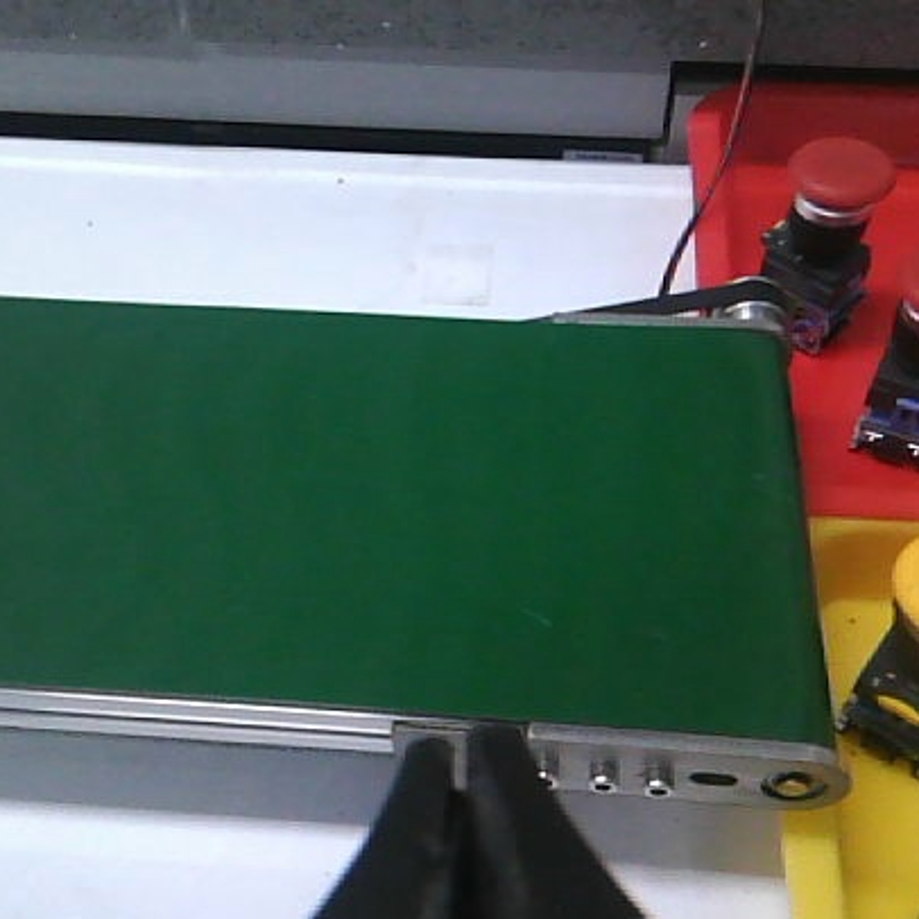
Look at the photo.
The physical width of the red button near [840, 170] comes out to 3.5 cm.
Seen from the camera, the red button near [840, 170] lies at a depth of 40.1 cm.
